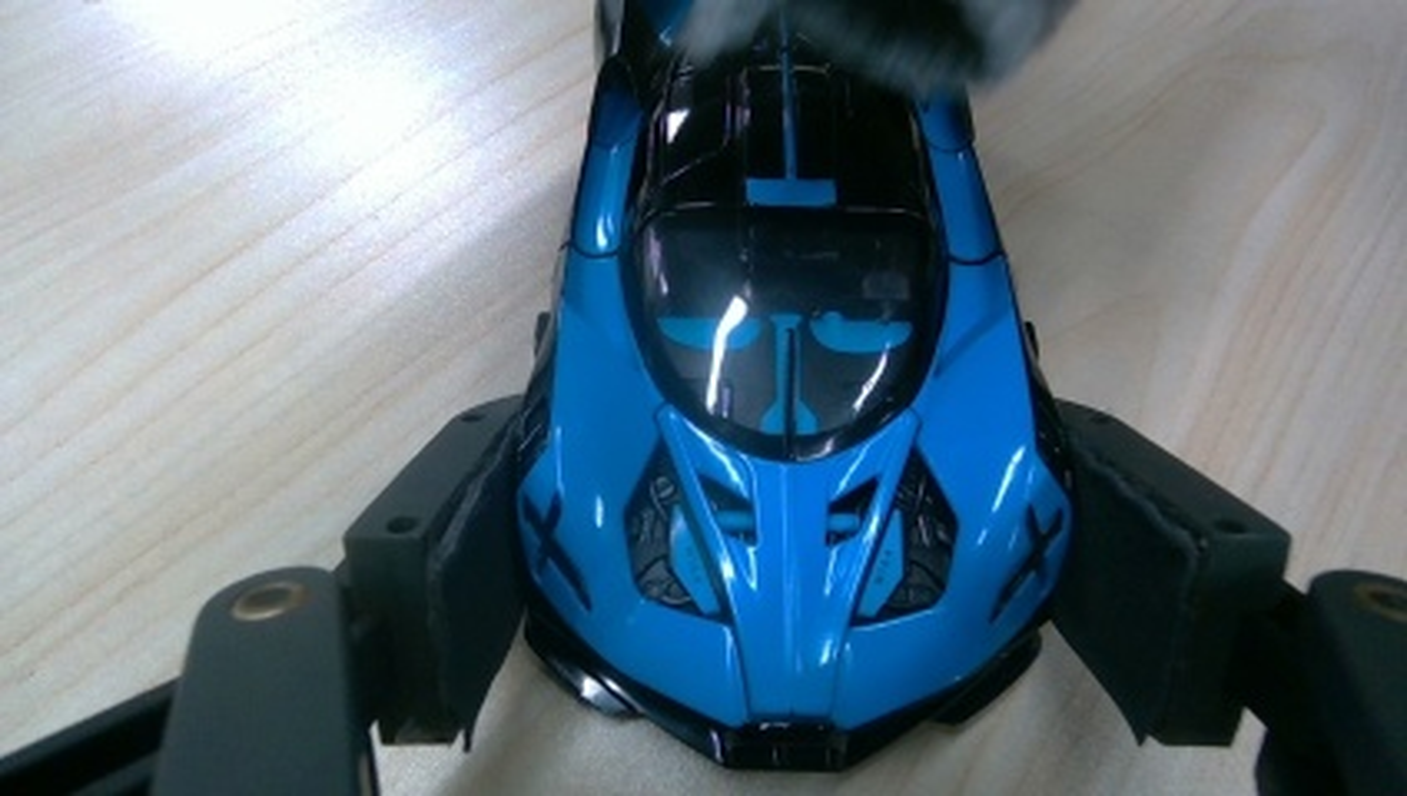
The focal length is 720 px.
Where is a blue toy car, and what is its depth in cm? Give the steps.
Position in the image: (794, 489)
Edge pixels: (537, 350), (1062, 449)
Size in pixels = √((1062 − 537)² + (449 − 350)²) = 534 px
Real size ≈ 6.1 cm
Depth = focal length × real size / size in pixels = 720 × 6.1 / 534 = 8.2 cm
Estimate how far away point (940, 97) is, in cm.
10.0
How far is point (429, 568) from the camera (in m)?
0.063
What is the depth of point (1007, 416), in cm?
8.0
